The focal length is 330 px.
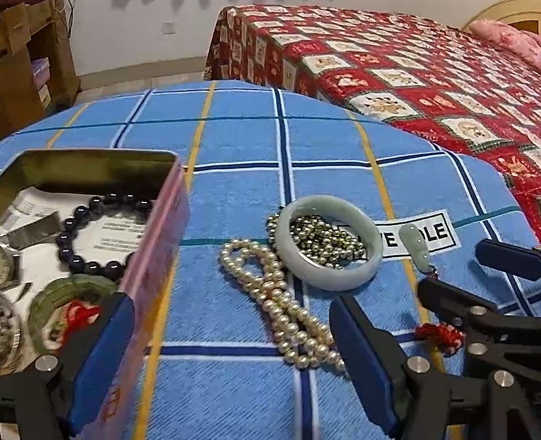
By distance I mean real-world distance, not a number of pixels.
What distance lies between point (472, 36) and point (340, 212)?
1999 millimetres

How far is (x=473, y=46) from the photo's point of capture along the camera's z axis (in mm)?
1153

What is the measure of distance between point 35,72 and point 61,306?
4.903ft

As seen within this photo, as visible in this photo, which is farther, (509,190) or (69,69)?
(69,69)

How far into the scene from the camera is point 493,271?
0.623 feet

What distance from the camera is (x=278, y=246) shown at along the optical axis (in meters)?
0.194

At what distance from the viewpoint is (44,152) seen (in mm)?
205

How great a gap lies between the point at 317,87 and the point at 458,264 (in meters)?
0.428

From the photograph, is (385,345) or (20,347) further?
(20,347)

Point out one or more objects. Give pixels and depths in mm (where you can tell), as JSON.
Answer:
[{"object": "pink tin", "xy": [143, 271], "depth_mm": 145}, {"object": "pearl necklace", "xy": [280, 308]}, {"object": "blue checked tablecloth", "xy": [238, 419], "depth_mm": 132}, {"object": "dark bead bracelet", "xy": [104, 234]}, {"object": "pale jade bangle", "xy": [328, 242]}, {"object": "green bangle", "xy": [69, 303]}]

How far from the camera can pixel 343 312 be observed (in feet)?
0.343

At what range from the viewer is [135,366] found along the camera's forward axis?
0.138 meters

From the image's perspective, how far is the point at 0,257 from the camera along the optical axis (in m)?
0.159

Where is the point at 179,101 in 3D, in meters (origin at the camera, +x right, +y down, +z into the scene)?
(-0.101, -0.134, 0.339)

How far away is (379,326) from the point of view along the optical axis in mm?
173

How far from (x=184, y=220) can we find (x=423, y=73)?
555 millimetres

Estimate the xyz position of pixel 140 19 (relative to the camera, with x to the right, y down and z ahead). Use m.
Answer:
(-0.796, -1.293, 1.668)

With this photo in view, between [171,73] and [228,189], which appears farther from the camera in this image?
[171,73]
